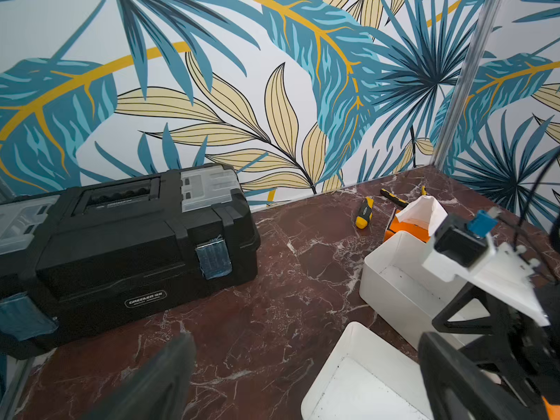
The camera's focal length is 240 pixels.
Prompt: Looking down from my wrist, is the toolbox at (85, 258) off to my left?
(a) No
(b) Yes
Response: b

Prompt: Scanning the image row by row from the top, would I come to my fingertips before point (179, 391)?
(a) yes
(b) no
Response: a

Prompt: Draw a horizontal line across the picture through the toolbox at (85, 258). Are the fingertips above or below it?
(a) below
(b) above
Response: a

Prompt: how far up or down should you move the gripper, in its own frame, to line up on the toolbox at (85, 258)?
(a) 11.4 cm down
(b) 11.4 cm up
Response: a

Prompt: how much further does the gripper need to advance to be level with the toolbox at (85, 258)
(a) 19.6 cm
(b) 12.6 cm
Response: a

